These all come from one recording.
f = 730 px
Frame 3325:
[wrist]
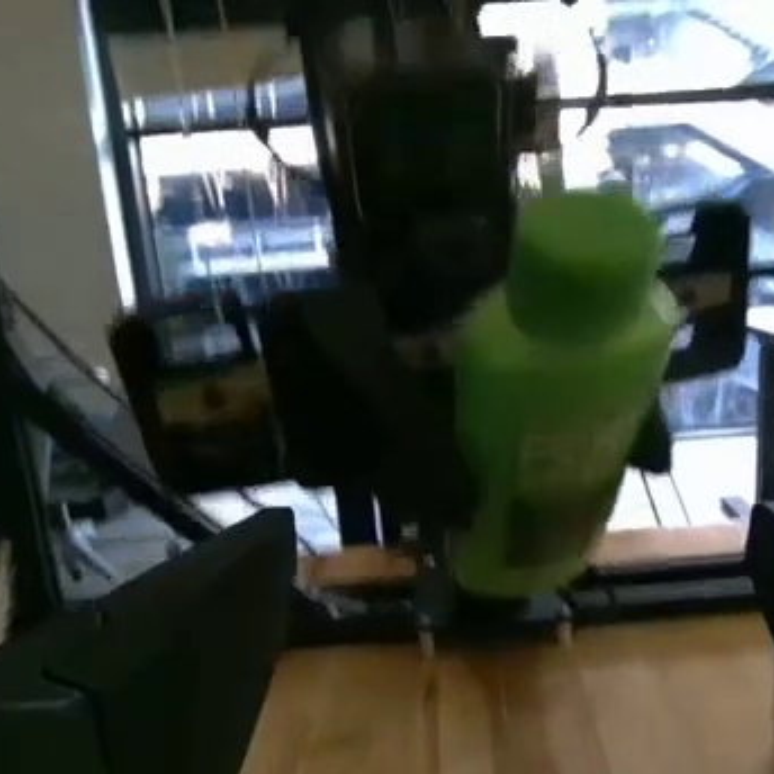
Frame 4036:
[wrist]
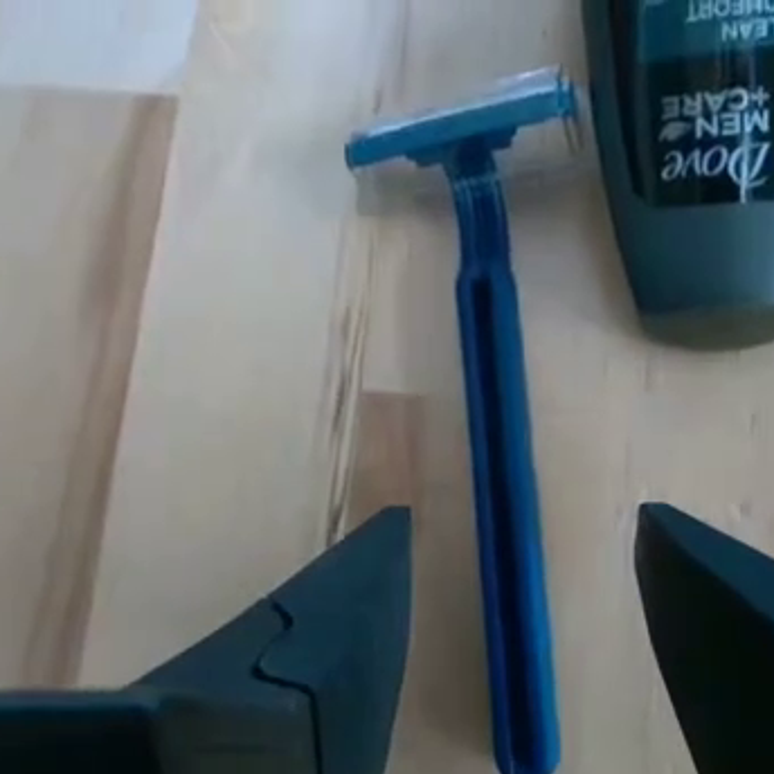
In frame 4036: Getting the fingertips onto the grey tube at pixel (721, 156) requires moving 2.7 cm right, 5.2 cm up and 1.9 cm forward.
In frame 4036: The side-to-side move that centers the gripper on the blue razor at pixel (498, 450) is 0.5 cm left.
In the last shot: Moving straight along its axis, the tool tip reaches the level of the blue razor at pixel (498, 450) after 1.7 cm.
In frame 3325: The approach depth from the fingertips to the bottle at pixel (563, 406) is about 1.3 cm.
